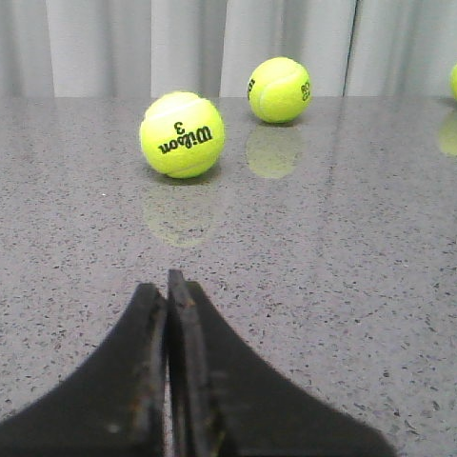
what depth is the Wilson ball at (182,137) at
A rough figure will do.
357 mm
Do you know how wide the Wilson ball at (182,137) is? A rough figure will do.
67 mm
